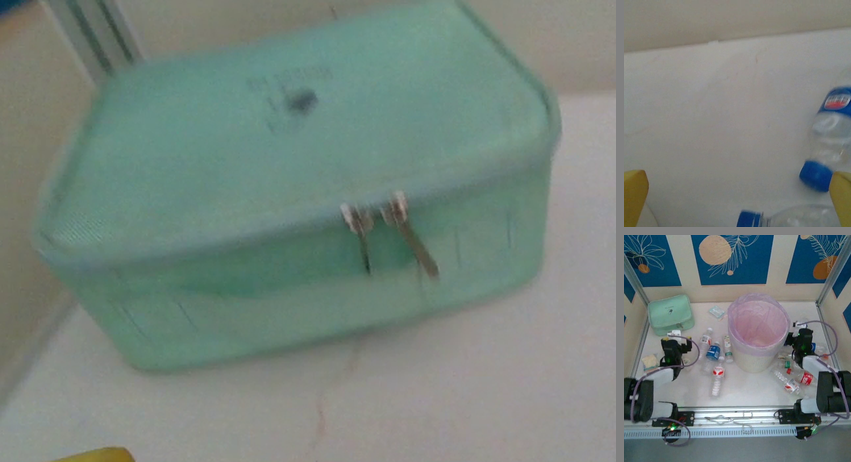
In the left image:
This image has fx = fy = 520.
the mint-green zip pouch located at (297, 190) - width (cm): 24
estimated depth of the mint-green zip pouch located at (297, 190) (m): 0.23
